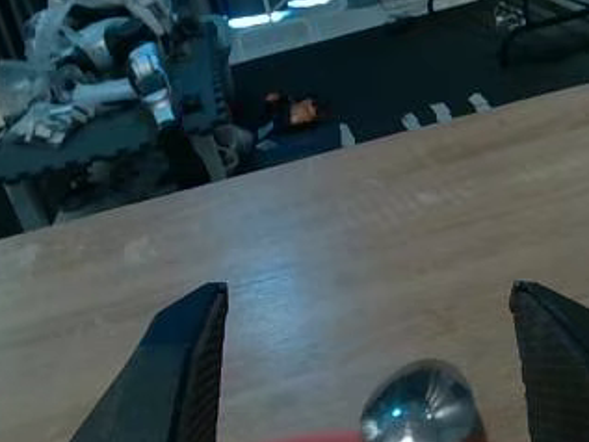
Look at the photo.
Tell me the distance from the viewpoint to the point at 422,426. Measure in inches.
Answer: 10.2 in.
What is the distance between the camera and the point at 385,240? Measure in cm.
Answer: 42.3 cm.
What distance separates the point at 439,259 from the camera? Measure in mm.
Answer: 393 mm.
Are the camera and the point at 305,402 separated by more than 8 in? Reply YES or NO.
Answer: YES.
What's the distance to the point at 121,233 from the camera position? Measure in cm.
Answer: 51.3 cm.
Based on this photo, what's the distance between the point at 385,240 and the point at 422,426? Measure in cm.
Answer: 17.4 cm.
